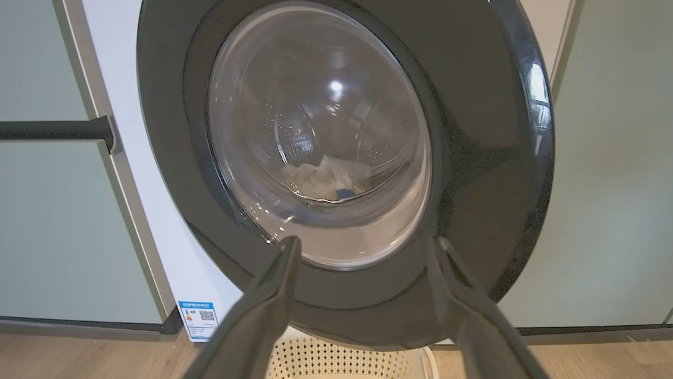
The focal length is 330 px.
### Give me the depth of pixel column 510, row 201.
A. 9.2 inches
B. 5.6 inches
A

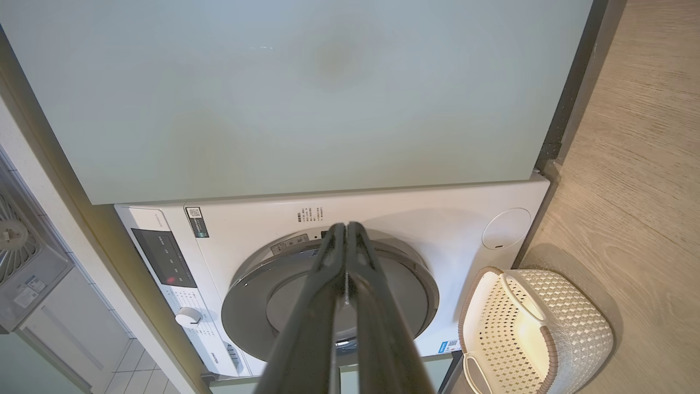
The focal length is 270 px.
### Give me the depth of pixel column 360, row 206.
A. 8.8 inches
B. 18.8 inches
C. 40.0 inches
B

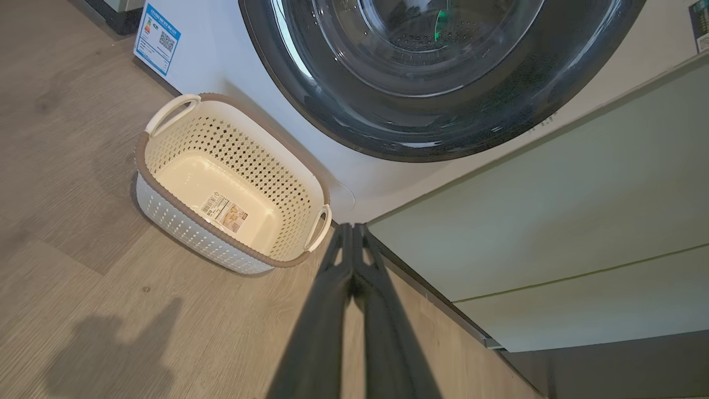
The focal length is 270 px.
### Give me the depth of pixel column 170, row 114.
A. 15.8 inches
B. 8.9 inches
A

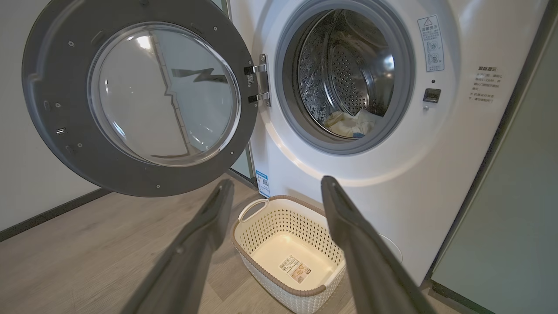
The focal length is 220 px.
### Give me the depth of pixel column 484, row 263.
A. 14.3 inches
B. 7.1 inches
A

